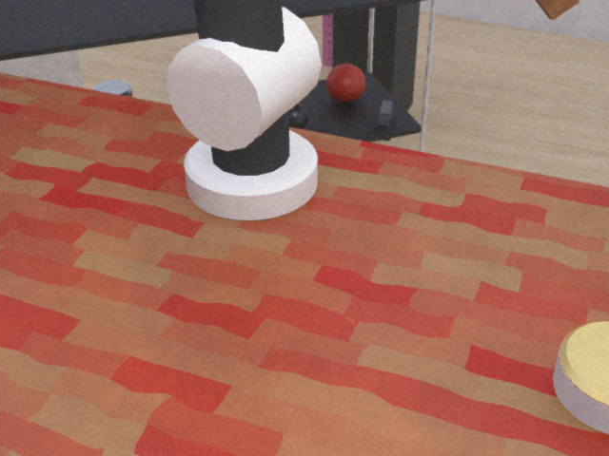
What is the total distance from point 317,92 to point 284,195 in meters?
1.01

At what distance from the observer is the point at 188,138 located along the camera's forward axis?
0.87 meters

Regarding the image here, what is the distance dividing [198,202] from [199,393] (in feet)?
0.75

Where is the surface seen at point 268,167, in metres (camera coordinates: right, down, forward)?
(-0.033, -0.056, 0.748)

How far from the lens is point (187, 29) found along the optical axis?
1.31 metres

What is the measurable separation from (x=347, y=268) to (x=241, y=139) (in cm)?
14.4

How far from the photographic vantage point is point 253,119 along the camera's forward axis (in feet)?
2.23

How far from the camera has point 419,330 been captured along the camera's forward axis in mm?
630

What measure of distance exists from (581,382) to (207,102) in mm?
375

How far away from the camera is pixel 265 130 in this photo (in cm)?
72.4

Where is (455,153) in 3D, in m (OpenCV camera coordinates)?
(0.478, -0.237, 2.562)

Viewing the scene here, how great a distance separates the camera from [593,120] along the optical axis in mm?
2726

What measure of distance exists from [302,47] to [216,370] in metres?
0.30

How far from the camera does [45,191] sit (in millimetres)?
794

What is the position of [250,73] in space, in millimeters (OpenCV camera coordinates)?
(-44, -126, 662)

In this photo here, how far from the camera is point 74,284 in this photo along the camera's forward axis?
26.78 inches

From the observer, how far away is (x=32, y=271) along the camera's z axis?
0.69 m

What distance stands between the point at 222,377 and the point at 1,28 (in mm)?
947
